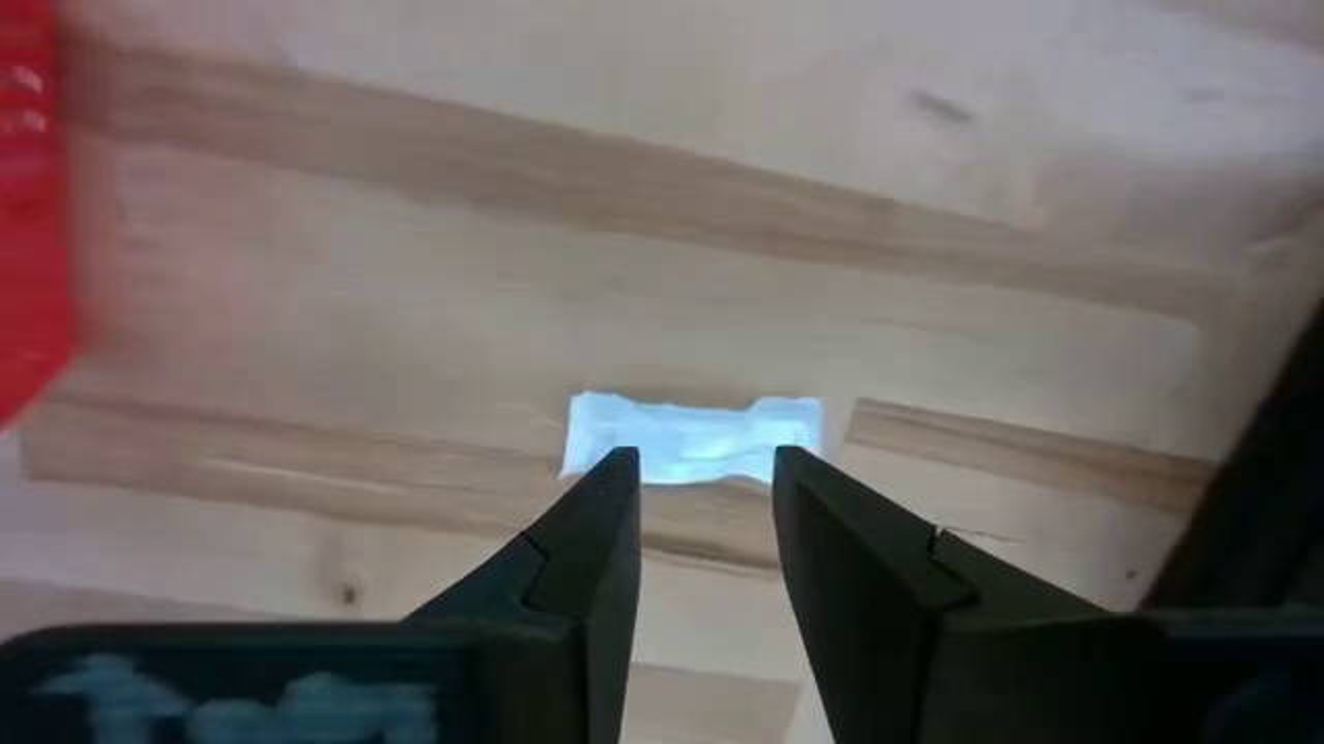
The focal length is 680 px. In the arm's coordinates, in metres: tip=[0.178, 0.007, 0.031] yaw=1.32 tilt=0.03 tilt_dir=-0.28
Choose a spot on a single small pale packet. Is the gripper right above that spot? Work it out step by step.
Single small pale packet: pixel (694, 432)
Going straight down, the gripper lands at: (708, 377)
Gap right in the picture ~ -0.003 m
Gap up in the picture ~ -0.014 m
Picture right, in the arm's axes = (cos(yaw), sin(yaw)) = (cos(1.32), sin(1.32)) = (0.248, 0.969)
Picture up, in the arm's axes = (-sin(yaw), cos(yaw)) = (-0.969, 0.248)
Move = gap right * picture right + gap up * picture up = -0.003 * (0.248, 0.969) + (-0.014) * (-0.969, 0.248) = (0.013, -0.006) m
Target = tip + move = (0.178, 0.007) + (0.013, -0.006) = (0.191, 0.001) m
Length of the move = sqrt(0.013**2 + (-0.006)**2) = 0.014 m
Lined up (within 0.02 m)? 0.014 < 0.02, so yes
